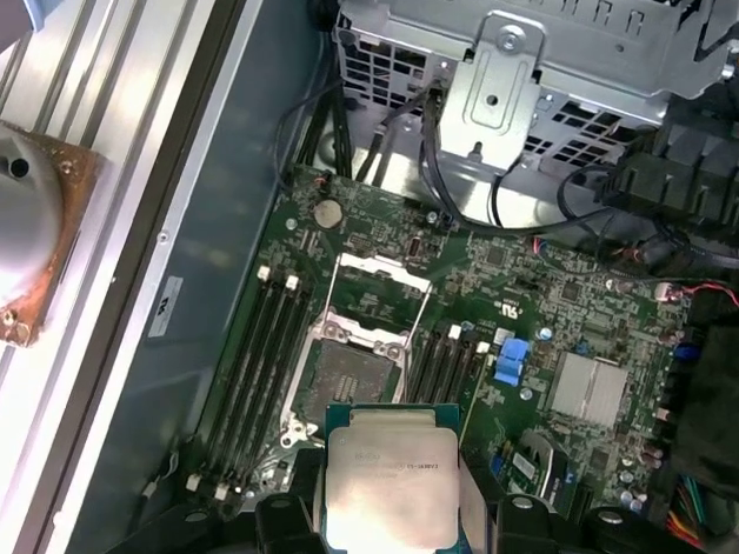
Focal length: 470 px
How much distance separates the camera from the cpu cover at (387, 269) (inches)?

13.1 in

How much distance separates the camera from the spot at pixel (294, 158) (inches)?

13.9 in

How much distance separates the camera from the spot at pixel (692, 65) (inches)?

8.8 in

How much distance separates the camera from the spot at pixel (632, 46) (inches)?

10.3 in

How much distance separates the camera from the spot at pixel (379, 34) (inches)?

10.4 in

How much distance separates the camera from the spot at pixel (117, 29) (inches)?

14.6 in

